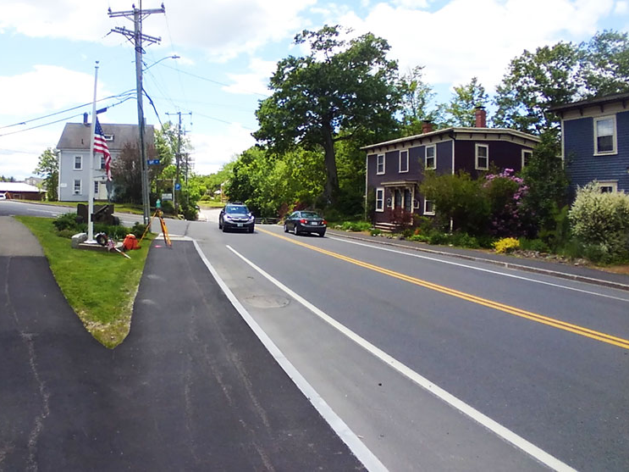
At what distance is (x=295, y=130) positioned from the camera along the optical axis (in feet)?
143

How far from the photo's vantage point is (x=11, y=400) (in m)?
4.68

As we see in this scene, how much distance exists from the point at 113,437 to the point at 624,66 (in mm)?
50748

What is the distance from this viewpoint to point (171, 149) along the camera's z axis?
7609 cm

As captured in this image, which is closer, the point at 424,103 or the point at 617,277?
the point at 617,277

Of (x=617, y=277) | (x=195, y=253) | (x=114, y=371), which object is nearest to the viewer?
(x=114, y=371)

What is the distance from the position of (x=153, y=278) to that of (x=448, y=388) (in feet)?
27.0

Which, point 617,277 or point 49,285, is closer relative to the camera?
point 49,285

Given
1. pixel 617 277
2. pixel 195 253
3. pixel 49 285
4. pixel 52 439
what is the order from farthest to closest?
pixel 195 253 > pixel 617 277 > pixel 49 285 > pixel 52 439

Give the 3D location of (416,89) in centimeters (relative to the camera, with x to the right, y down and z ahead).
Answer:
(1054, -1518, 5281)

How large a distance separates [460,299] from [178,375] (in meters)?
6.62

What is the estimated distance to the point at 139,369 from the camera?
5898mm

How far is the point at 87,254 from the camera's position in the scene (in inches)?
540

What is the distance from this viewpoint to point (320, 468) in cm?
386

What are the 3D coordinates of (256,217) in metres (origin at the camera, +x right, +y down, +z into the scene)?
(-8.34, -2.69, 71.77)

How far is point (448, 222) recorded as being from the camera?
2580cm

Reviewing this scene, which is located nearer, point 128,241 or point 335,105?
point 128,241

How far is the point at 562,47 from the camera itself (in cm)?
4410

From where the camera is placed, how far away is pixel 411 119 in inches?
2081

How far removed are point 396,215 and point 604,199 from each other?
12573 mm

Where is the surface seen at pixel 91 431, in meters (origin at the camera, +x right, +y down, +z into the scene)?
(-1.95, 1.71, 4.26)

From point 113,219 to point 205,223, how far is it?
19570 millimetres

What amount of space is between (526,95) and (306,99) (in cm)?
1985
